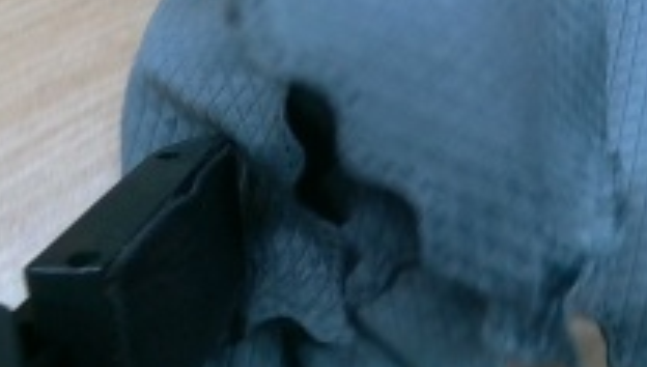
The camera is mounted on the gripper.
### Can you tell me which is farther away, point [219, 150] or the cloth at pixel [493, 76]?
point [219, 150]

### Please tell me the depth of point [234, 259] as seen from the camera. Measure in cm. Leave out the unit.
8.9

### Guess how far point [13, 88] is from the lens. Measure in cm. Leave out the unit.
13.2

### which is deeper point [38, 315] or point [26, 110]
point [26, 110]

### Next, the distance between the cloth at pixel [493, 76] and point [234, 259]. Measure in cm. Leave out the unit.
4.2

